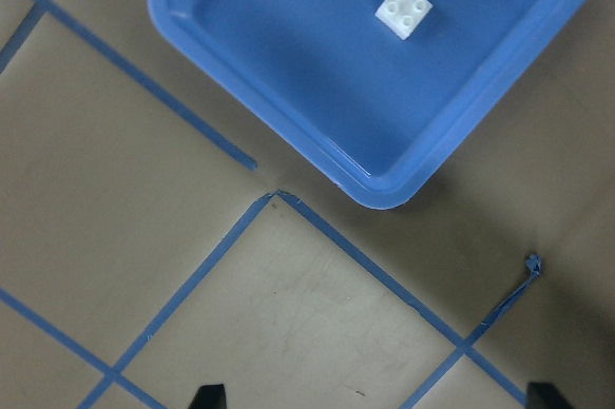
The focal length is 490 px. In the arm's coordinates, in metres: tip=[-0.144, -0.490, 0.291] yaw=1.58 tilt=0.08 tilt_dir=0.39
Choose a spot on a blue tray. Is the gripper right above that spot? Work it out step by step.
Blue tray: at (373, 105)
Where the gripper would land: (344, 218)
Offset right in the image ≈ 0.027 m
Offset up in the image ≈ 0.103 m
Image right, in the arm's axes = (cos(yaw), sin(yaw)) = (cos(1.58), sin(1.58)) = (-0.009, 1.000)
Image up, in the arm's axes = (-sin(yaw), cos(yaw)) = (-1.000, -0.009)
Move = offset right · image right + offset up · image up = 0.027 · (-0.009, 1.000) + 0.103 · (-1.000, -0.009) = (-0.103, 0.026) m
New position = tip + move = (-0.144, -0.490) + (-0.103, 0.026) = (-0.247, -0.464) m
Length of the move = √((-0.103)² + 0.026²) = 0.106 m
Lined up (within 0.02 m)? 0.106 ≥ 0.02, so no
